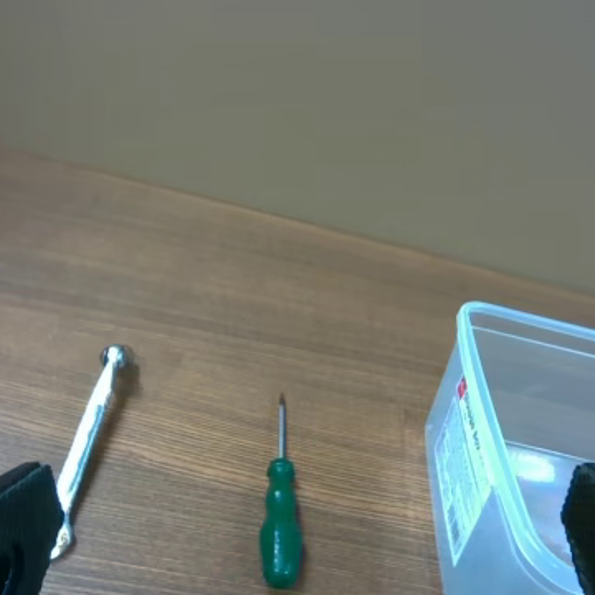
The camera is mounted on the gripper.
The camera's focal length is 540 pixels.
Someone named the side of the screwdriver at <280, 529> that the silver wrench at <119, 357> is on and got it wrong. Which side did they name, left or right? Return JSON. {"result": "right"}
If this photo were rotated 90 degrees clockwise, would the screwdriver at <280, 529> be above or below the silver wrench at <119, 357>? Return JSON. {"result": "below"}
